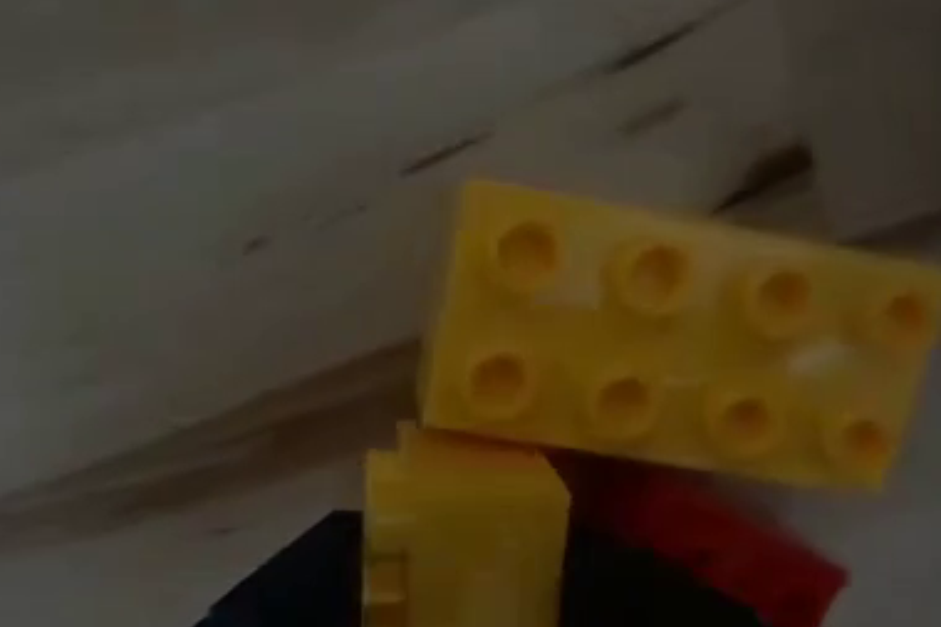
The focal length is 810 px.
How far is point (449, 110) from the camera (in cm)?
11.3
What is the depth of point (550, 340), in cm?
10.2
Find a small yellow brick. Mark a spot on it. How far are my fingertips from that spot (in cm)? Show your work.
Where the fingertips would meet: pixel (463, 539), depth ≈ 10.9 cm
Small yellow brick: pixel (682, 340), depth ≈ 10.1 cm
Forward = object depth - fingertip depth = 10.1 - 10.9 = -0.8 cm
Right of the fingertips ≈ 2.7 cm
Down from the fingertips ≈ -2.6 cm
Distance = √(forward² + right² + down²) = √((-0.8)² + 2.7² + (-2.6)²) = 3.8 cm
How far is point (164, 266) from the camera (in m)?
0.118
